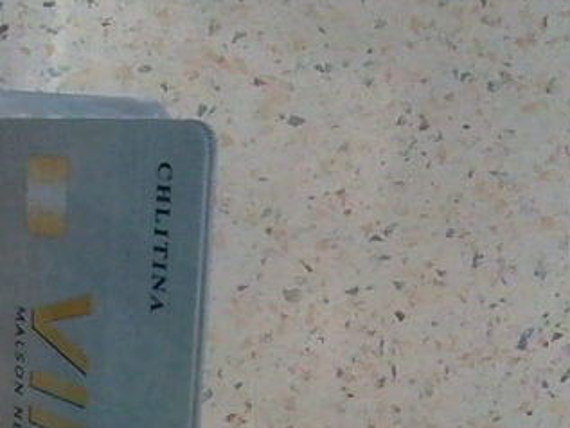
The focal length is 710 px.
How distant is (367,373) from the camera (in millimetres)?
171

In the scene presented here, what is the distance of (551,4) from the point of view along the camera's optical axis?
0.581 ft

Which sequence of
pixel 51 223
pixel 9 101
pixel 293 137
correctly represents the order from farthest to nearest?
pixel 293 137
pixel 9 101
pixel 51 223

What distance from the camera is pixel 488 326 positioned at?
181mm

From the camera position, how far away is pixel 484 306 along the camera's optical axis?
0.180 m

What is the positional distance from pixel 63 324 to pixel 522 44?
0.132m

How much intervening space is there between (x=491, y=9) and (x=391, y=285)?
67mm

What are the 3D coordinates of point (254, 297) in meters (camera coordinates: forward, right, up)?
(0.160, -0.007, -0.019)

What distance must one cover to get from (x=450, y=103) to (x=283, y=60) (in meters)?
0.042

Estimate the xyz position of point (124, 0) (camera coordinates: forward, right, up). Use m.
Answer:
(0.145, -0.033, 0.044)

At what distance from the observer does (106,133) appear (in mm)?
83

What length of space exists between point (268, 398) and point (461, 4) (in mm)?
100

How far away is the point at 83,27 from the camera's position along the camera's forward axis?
143mm

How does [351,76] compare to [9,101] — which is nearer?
[9,101]

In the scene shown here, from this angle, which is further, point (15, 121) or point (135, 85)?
point (135, 85)

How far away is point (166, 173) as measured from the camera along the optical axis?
0.081 metres

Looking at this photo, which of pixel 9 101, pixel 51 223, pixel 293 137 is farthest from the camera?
pixel 293 137

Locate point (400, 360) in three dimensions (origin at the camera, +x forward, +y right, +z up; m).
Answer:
(0.174, 0.027, -0.035)

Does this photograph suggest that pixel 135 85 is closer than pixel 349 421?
Yes

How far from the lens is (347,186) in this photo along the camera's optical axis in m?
0.165

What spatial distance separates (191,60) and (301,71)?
0.025 m

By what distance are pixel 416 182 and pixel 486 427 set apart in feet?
0.215

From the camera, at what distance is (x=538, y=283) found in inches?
7.25
